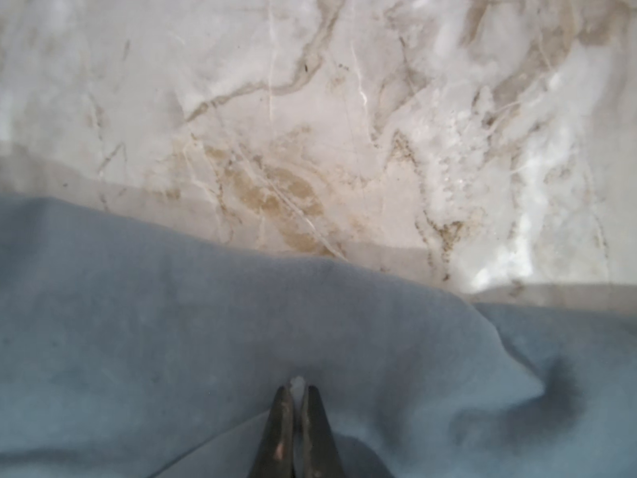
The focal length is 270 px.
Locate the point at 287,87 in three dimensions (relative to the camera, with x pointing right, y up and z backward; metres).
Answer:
(-0.012, 0.054, -0.105)

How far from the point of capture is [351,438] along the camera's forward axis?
92 mm

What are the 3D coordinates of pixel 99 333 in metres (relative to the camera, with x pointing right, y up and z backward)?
(-0.074, -0.030, -0.086)

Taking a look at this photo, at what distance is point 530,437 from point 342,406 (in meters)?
0.063

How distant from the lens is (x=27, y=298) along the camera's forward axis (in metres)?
0.084

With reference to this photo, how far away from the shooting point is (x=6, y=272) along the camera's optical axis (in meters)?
0.084

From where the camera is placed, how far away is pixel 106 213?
0.091 meters

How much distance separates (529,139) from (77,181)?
17.3 cm

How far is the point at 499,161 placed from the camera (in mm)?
112

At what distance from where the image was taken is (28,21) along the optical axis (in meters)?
0.096

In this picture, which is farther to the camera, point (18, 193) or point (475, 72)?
point (475, 72)

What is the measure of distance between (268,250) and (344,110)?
58mm

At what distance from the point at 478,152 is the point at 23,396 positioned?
0.591ft

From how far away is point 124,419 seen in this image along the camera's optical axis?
8.5 cm

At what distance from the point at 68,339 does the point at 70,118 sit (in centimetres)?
7.4

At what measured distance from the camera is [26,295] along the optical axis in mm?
84

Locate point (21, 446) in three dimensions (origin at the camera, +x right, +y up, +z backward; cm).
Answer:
(-9.8, -6.4, -8.1)

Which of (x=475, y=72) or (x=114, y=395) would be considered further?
(x=475, y=72)

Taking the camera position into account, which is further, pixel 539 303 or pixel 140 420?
pixel 539 303

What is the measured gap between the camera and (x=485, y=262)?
10.9 cm

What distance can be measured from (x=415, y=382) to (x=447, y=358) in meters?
0.013
